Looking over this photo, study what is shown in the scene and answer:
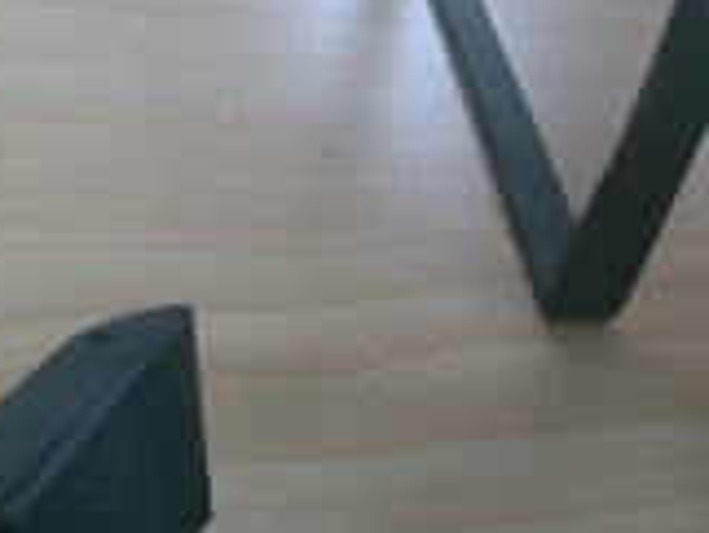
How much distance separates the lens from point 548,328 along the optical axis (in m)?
0.166

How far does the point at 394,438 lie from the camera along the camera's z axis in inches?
5.74

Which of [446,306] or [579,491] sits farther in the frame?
[446,306]

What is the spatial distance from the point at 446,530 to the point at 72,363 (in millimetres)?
68

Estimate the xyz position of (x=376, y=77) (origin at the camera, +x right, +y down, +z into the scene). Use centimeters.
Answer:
(0.6, -4.2, 21.5)

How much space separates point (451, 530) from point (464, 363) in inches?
1.26

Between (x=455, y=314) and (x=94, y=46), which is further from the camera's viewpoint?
(x=94, y=46)

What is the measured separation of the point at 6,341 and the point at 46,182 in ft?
0.122

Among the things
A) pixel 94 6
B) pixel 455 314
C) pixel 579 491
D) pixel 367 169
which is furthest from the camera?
pixel 94 6

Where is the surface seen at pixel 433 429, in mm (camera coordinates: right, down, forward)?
(13, 25, 148)

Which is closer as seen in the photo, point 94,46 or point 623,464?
point 623,464

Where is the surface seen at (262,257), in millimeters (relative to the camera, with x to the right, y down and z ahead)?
(-15, -1, 171)

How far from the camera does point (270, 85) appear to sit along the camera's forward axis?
0.207 meters

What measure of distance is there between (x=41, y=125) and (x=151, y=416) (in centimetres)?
11.5

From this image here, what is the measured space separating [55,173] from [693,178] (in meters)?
0.130

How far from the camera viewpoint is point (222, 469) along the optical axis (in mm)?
139

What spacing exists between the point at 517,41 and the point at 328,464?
0.435ft

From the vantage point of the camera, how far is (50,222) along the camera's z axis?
0.171 meters

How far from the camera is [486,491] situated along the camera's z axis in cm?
14.0

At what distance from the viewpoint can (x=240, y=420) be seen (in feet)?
0.476

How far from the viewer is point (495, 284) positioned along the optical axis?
0.172 meters

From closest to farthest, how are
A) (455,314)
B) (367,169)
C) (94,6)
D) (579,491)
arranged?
(579,491) < (455,314) < (367,169) < (94,6)

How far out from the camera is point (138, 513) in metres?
0.086
